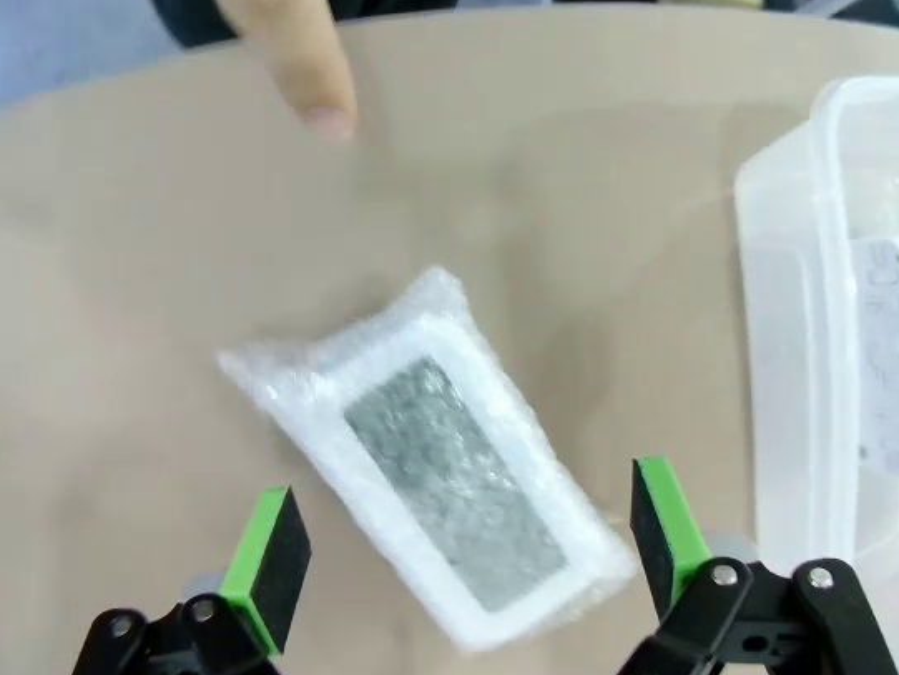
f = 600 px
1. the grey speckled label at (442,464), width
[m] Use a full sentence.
A grasp on the grey speckled label at (442,464) requires a jaw opening of about 0.039 meters.
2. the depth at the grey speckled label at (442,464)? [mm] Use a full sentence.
The distance between the lens and the grey speckled label at (442,464) is 221 millimeters.
